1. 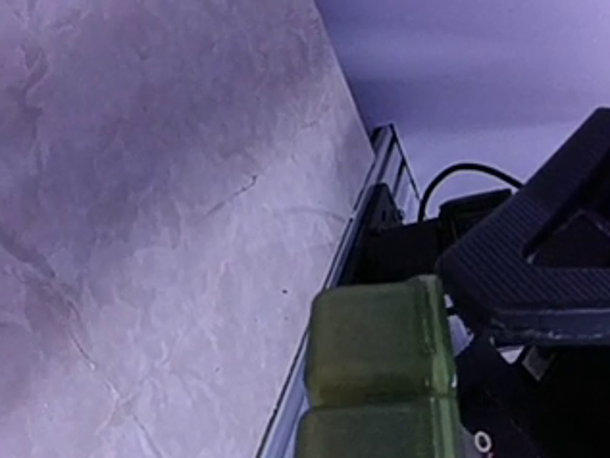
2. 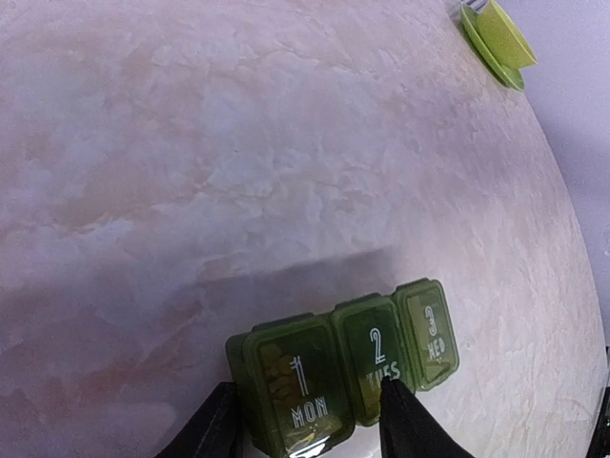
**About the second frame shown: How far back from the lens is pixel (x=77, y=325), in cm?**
7.9 cm.

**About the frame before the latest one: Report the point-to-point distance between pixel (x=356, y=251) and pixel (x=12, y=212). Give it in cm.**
33.5 cm.

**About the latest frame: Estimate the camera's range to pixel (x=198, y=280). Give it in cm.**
10.4 cm.

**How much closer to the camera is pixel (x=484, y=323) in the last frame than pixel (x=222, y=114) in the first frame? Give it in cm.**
21.0 cm.

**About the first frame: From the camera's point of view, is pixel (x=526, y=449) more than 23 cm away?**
No.

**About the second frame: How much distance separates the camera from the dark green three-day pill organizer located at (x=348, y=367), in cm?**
9.5 cm.

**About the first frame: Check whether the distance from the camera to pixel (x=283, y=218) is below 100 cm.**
Yes.

